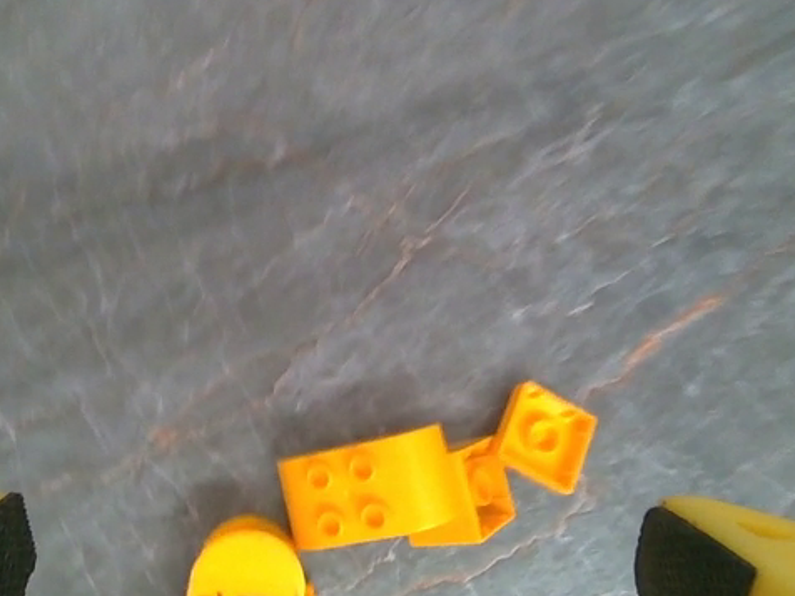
Which has fewer pixel columns between it and the image's right edge: the small square brick near (x=546, y=438) or the curved studded brick near (x=376, y=491)? Answer: the small square brick
Which direction, left or right in the image, do you nudge the small square brick near (x=546, y=438) to move it nearer the curved studded brick near (x=376, y=491)? Answer: left
